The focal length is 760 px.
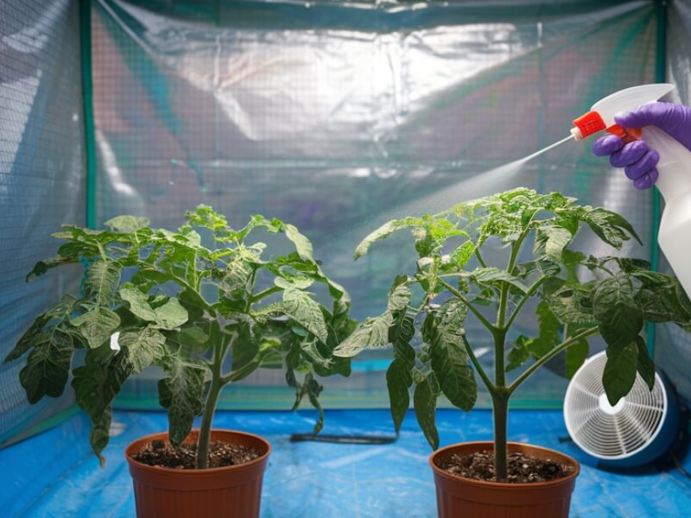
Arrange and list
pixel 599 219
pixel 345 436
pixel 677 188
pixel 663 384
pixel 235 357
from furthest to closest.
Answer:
pixel 345 436 > pixel 663 384 > pixel 235 357 > pixel 599 219 > pixel 677 188

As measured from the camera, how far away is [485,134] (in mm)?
2843

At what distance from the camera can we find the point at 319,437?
8.85 ft

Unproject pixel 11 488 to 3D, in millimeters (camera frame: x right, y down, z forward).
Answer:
(-905, 626, 2162)

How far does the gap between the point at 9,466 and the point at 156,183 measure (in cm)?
113

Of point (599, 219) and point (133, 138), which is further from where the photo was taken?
point (133, 138)

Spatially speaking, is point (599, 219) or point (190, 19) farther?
point (190, 19)

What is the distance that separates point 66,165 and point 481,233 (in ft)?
5.67

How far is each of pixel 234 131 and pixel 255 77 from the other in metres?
0.22

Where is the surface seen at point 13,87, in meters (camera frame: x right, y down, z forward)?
(-0.95, -0.49, 2.29)

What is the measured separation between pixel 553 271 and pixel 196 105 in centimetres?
182

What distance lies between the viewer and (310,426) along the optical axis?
283 cm

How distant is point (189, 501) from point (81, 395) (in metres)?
0.34

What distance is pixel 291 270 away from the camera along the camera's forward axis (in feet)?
5.78

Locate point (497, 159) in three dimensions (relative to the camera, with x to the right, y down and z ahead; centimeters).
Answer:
(58, -38, 284)

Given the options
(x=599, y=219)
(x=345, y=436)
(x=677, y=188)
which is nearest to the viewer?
(x=677, y=188)

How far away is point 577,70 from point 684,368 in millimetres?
1168

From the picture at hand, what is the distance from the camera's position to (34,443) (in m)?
2.40

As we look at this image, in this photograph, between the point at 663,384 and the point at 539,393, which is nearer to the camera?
the point at 663,384

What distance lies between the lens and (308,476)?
92.8 inches

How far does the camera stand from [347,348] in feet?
4.74

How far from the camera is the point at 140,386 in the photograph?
9.69 feet

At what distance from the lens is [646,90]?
1.26 metres
